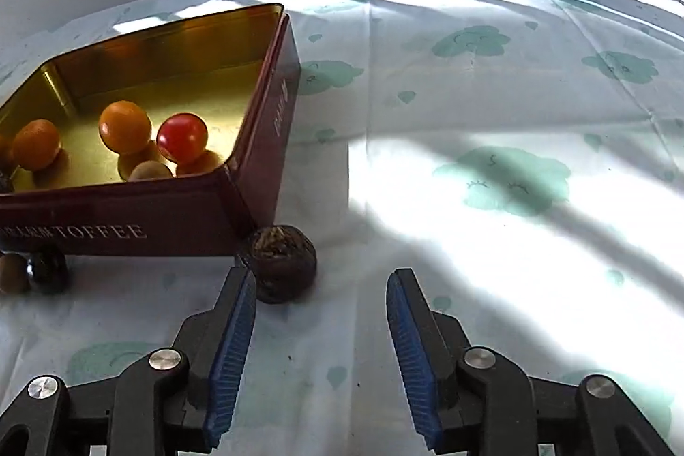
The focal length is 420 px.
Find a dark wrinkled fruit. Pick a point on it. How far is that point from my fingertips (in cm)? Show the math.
Where the fingertips would meet: pixel (322, 286), depth ≈ 12.9 cm
Dark wrinkled fruit: pixel (281, 257), depth ≈ 16.2 cm
Forward = object depth − fingertip depth = 16.2 − 12.9 = 3.3 cm
Right of the fingertips ≈ -1.5 cm
Down from the fingertips ≈ -0.2 cm
Straight-line distance = √(forward² + right² + down²) = √(3.3² + (-1.5)² + (-0.2)²) = 3.6 cm
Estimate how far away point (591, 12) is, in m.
0.307
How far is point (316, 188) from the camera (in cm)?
21.1
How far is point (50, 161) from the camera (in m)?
0.273
